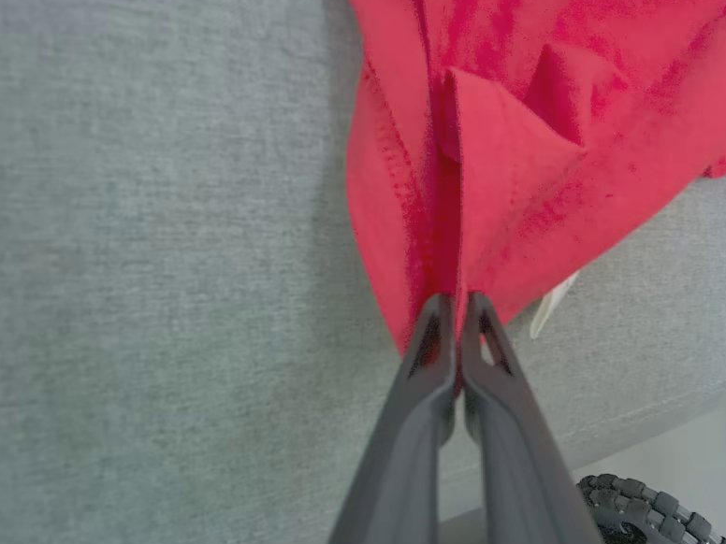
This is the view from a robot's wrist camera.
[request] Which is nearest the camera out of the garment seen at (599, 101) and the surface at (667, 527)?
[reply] The garment seen at (599, 101).
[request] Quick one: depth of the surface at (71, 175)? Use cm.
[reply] I'd say 10.9 centimetres.
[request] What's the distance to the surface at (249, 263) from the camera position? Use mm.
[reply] Depth: 124 millimetres.
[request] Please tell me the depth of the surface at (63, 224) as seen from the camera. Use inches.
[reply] 4.3 inches.
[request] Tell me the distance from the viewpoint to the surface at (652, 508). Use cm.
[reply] 41.6 centimetres.
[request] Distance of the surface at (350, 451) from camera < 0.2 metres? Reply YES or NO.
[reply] YES
